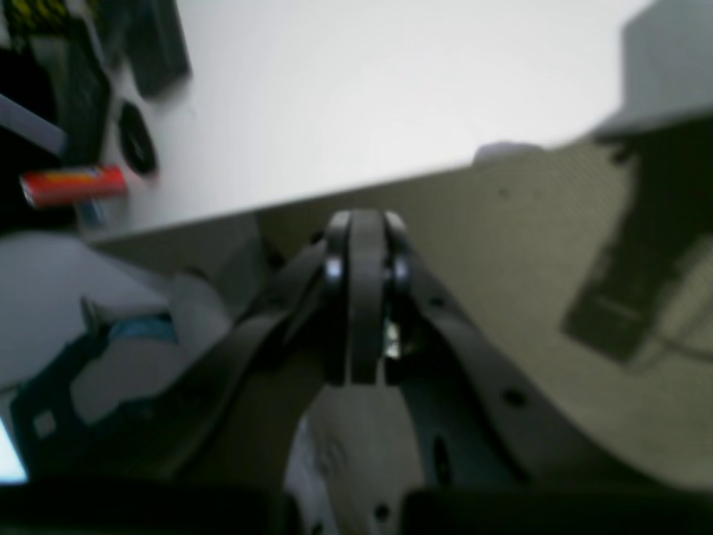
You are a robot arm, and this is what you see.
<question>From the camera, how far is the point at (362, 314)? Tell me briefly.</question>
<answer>It's about 9.7 cm away.</answer>
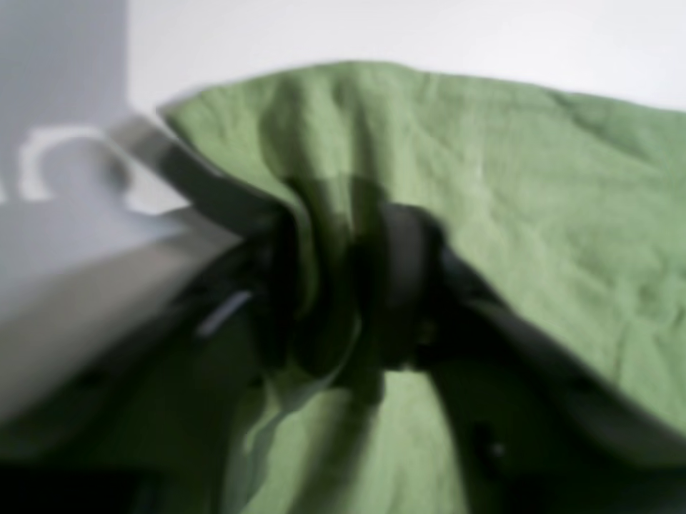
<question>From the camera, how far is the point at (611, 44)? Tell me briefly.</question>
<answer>It's about 14.3 cm away.</answer>
